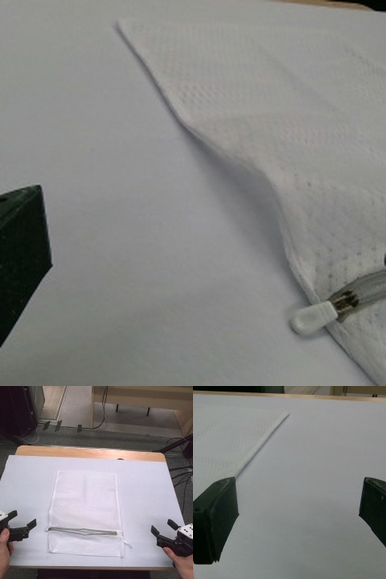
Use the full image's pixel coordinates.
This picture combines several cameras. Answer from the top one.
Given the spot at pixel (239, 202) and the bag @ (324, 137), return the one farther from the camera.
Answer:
bag @ (324, 137)
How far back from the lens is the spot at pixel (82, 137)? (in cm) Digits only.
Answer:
21.7
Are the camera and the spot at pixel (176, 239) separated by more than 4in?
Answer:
yes
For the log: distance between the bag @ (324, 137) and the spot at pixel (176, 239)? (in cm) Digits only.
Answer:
16.3
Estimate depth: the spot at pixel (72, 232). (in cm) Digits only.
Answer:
17.3
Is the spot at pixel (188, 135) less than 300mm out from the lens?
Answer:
yes
